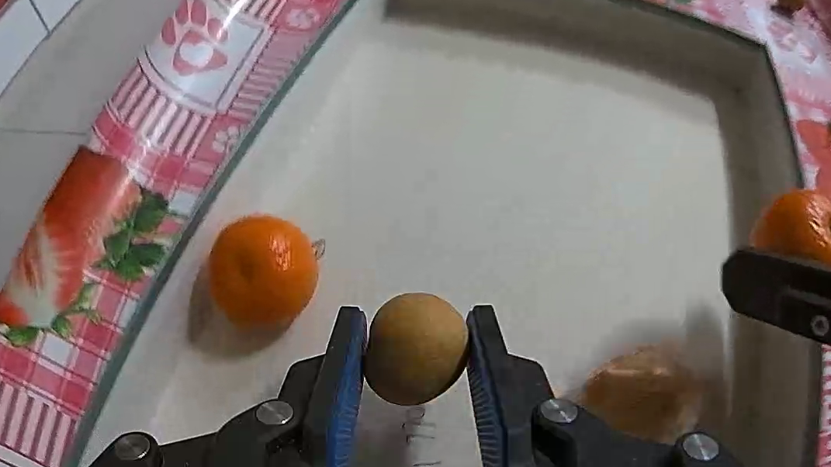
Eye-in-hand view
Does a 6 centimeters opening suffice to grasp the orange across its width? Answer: Yes
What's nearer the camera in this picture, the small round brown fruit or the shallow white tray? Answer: small round brown fruit
